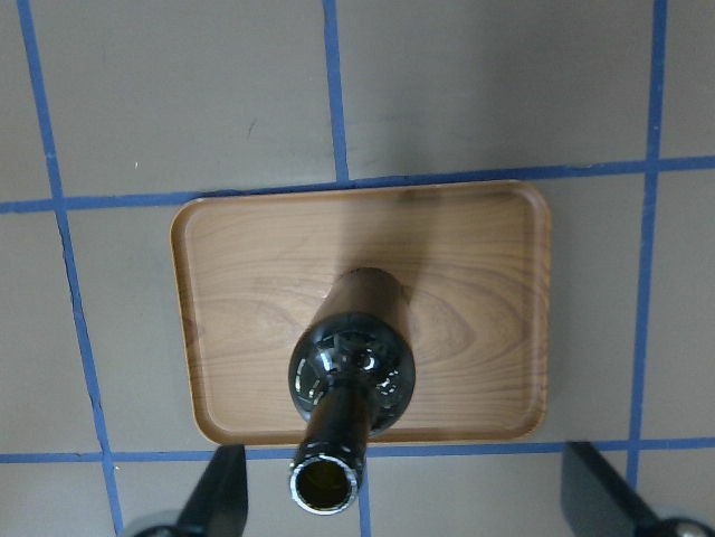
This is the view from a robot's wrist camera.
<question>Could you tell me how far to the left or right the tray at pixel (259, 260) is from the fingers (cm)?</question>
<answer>left by 10.0</answer>
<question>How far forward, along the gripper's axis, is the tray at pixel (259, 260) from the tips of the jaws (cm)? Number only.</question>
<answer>28.6</answer>
